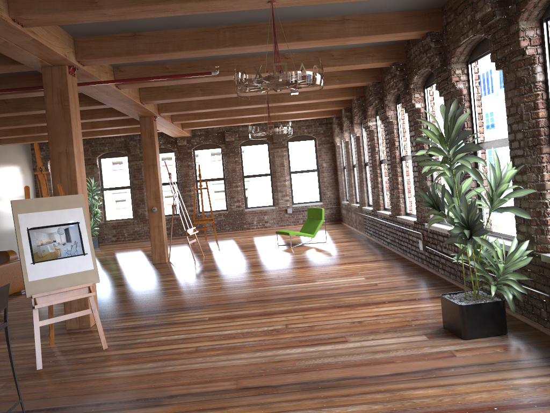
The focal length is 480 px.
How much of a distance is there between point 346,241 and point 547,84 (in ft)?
23.0

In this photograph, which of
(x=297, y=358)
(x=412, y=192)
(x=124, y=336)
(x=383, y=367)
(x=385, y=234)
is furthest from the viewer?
(x=385, y=234)

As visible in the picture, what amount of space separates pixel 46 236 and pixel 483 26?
468cm

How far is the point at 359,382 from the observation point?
11.4 ft

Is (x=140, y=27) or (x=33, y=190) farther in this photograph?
(x=33, y=190)

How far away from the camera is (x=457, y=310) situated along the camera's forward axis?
4.17m

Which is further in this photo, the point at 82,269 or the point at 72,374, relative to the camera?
the point at 82,269

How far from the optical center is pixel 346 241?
1078cm

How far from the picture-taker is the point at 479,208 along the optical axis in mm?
5555

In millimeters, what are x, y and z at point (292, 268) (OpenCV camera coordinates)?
(297, 1430, 8096)

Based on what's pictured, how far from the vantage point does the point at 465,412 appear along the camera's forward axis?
9.64 feet

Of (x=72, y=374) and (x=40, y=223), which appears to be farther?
(x=40, y=223)

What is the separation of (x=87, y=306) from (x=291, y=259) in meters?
4.26

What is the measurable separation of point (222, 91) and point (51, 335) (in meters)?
4.97

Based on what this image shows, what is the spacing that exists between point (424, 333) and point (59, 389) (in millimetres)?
3182

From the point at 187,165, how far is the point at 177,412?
11.9 m

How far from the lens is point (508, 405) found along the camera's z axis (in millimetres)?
2969

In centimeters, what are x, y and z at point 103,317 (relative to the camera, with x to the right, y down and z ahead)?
(-216, 167, 602)

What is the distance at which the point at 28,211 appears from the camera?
467 cm

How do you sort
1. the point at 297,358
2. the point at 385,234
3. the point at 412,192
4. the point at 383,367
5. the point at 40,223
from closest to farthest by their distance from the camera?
the point at 383,367
the point at 297,358
the point at 40,223
the point at 412,192
the point at 385,234

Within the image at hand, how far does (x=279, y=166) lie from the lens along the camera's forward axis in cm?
1486

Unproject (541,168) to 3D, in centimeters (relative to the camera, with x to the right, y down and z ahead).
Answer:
(230, -14, 411)

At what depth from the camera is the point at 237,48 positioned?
5636mm
